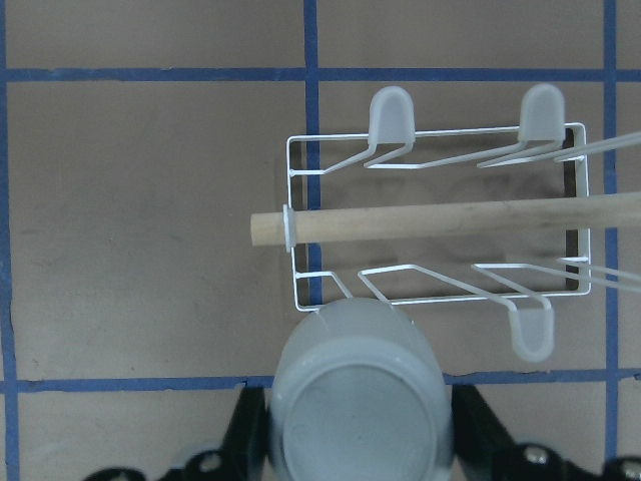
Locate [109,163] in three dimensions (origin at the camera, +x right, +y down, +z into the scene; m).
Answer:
(-0.165, -0.060, 0.361)

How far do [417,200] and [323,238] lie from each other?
193 mm

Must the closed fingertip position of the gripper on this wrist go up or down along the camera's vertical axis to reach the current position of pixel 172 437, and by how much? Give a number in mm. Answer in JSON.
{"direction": "down", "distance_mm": 99}

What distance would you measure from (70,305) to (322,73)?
0.267 metres

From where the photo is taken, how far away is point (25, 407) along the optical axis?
36.5cm

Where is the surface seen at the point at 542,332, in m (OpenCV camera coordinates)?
(0.100, 0.042, 0.212)

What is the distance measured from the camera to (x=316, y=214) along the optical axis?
0.193 metres

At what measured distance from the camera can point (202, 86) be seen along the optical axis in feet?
1.185

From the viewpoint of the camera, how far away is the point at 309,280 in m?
0.368

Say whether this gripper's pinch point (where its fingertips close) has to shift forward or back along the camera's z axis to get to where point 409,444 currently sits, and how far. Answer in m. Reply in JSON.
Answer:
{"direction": "back", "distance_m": 0.026}

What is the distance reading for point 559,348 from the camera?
14.81 inches

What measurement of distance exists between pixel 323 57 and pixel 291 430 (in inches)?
11.91

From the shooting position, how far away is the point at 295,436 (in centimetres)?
13.5

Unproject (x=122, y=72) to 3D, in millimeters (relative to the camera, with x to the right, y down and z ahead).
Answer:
(-154, -130, 359)

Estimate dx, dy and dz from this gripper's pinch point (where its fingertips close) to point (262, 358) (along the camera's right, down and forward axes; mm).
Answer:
(-59, 36, 210)

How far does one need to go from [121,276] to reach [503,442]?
32.2cm

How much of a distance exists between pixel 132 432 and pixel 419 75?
0.361m

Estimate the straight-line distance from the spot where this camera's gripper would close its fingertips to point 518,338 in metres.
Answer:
0.096

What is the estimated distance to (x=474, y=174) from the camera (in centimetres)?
37.0

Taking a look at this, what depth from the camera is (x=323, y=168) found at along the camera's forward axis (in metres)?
0.365

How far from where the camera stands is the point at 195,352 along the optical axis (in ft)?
1.207

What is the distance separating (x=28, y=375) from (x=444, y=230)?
34.6 centimetres
